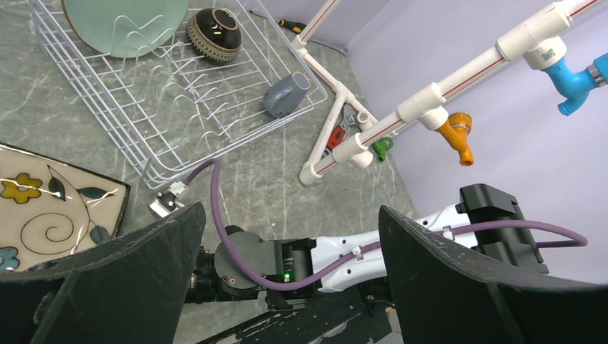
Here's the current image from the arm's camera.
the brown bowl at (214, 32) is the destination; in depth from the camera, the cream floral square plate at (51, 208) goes farther
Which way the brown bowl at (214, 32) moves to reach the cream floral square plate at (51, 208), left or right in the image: left.
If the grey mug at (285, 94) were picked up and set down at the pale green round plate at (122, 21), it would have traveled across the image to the left.
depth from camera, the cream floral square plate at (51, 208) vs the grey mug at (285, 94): closer
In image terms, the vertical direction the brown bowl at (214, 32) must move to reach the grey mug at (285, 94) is down.
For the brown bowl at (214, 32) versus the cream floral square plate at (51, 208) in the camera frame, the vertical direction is up.
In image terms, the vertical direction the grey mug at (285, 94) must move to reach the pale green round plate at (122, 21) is up.
